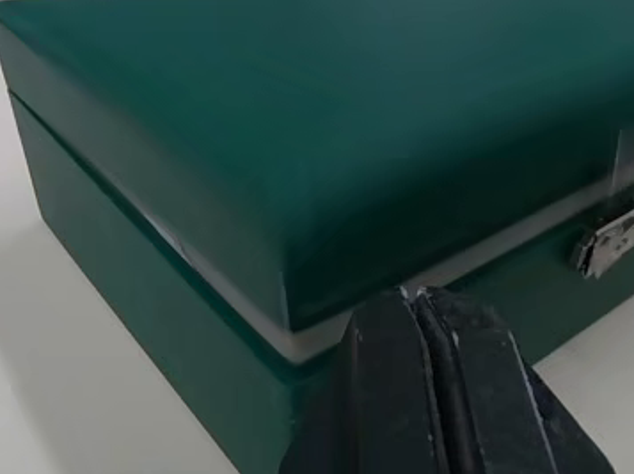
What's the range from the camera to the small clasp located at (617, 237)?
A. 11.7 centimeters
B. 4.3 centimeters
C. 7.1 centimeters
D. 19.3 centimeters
D
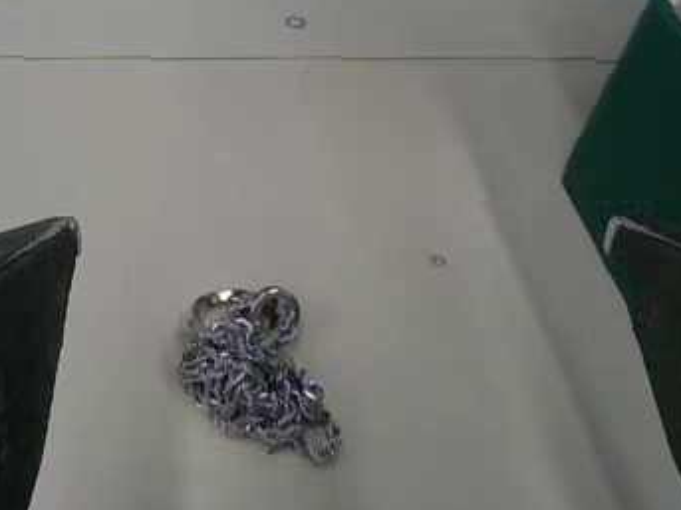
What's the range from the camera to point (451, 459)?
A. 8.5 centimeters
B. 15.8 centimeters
B
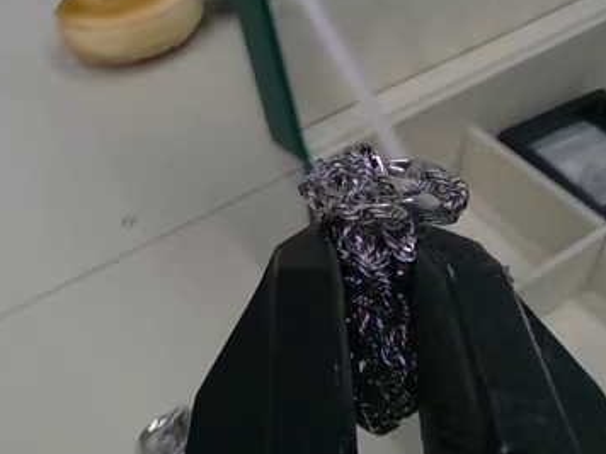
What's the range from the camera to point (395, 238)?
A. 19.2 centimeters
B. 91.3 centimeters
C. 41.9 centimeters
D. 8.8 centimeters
D
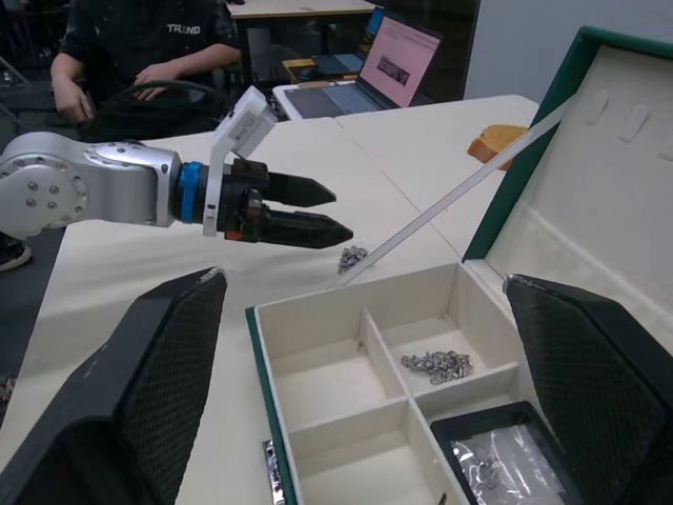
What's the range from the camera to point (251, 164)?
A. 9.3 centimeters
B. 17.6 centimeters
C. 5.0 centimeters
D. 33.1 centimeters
D
